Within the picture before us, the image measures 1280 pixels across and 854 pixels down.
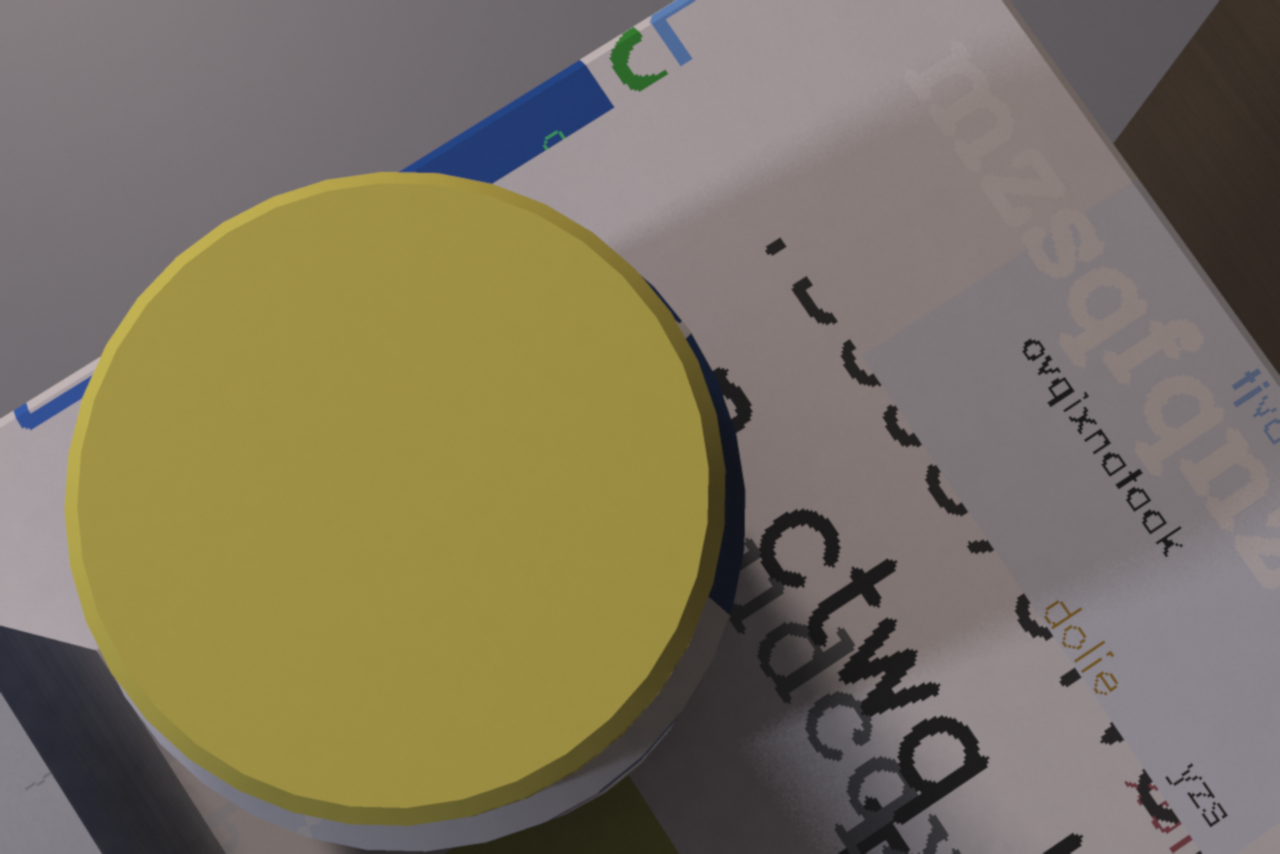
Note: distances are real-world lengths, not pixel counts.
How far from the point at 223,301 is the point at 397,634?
0.144 ft

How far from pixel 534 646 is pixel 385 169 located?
850 millimetres

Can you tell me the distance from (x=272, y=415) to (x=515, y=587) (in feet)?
0.11

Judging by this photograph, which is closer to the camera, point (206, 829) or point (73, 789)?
point (73, 789)

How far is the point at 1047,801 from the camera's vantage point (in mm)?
342

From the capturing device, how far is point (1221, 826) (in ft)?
1.12

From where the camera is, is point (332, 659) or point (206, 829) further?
point (206, 829)

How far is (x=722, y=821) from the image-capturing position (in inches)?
13.42

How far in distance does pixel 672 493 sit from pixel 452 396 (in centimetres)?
2.8

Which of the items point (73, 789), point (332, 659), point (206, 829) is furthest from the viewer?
point (206, 829)

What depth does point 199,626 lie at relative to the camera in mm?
234

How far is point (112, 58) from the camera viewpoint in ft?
3.51

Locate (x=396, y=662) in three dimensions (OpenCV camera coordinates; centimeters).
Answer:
(-2.7, 2.6, 23.3)

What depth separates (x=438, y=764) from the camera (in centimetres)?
23.1

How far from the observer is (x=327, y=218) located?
0.24 m

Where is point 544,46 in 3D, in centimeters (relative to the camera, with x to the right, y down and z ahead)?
(-4.9, -19.7, 107.2)

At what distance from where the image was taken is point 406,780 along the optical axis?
0.23 m

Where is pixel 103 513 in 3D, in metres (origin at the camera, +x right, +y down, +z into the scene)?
(-0.061, 0.010, 0.236)

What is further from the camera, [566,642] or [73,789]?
[73,789]

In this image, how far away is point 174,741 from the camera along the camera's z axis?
9.17 inches

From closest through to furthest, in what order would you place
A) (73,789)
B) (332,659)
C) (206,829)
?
(332,659) < (73,789) < (206,829)

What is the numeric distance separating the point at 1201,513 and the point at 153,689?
0.19m
